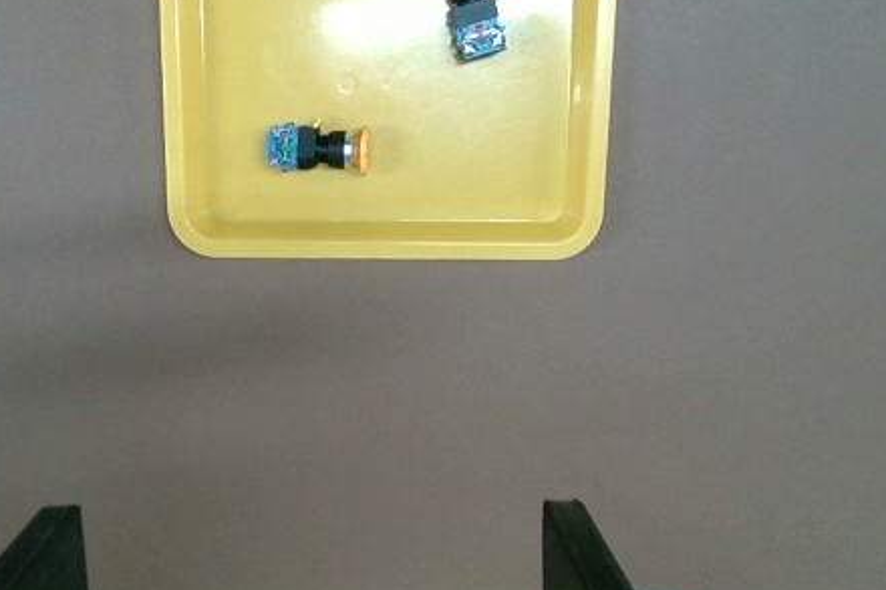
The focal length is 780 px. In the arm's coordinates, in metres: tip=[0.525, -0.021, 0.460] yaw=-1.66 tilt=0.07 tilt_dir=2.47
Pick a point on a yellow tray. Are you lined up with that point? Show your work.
Yellow tray: pixel (381, 240)
Where the gripper would land: (368, 207)
Error right in the picture ≈ 0.010 m
Error up in the picture ≈ -0.023 m
Picture right, in the arm's axes = (cos(yaw), sin(yaw)) = (cos(-1.66), sin(-1.66)) = (-0.089, -0.996)
Picture up, in the arm's axes = (-sin(yaw), cos(yaw)) = (0.996, -0.089)
Move = error right × picture right + error up × picture up = 0.010 × (-0.089, -0.996) + (-0.023) × (0.996, -0.089) = (-0.024, -0.008) m
Target = tip + move = (0.525, -0.021) + (-0.024, -0.008) = (0.501, -0.029) m
Distance to move = √((-0.024)² + (-0.008)²) = 0.025 m
Lined up (within 0.02 m)? 0.025 ≥ 0.02, so no
